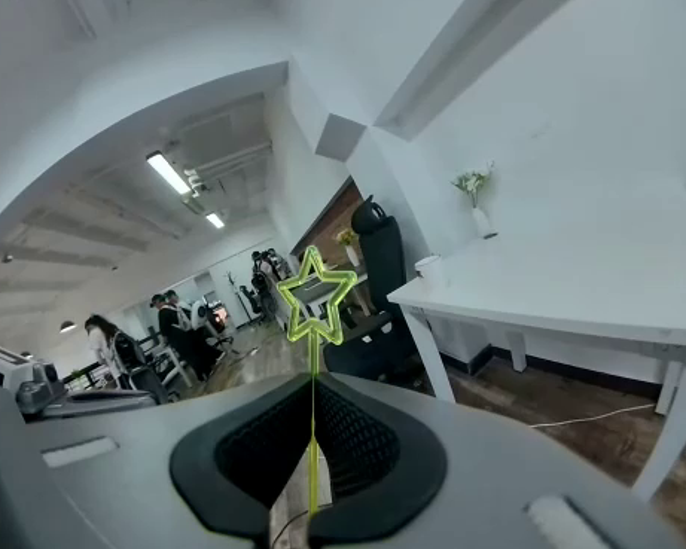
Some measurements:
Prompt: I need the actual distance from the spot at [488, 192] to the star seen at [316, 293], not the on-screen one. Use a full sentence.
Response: The vector from the spot at [488, 192] to the star seen at [316, 293] has a length of 1.2 m.

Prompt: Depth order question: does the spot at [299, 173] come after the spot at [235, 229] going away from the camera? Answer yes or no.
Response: No.

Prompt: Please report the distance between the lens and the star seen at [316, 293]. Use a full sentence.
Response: From the viewpoint of this photo, the star seen at [316, 293] is 1.6 m away.

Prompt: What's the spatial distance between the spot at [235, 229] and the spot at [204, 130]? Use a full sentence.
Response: Measured in 3D, the distance from the spot at [235, 229] to the spot at [204, 130] is 2.6 m.

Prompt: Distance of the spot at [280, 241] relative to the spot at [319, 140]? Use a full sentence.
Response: Taking depth into account, the spot at [319, 140] and the spot at [280, 241] are 3.9 m apart.

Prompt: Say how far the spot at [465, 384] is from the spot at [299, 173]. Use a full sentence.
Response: The estimated distance from the spot at [299, 173] to the spot at [465, 384] is 2.5 m.

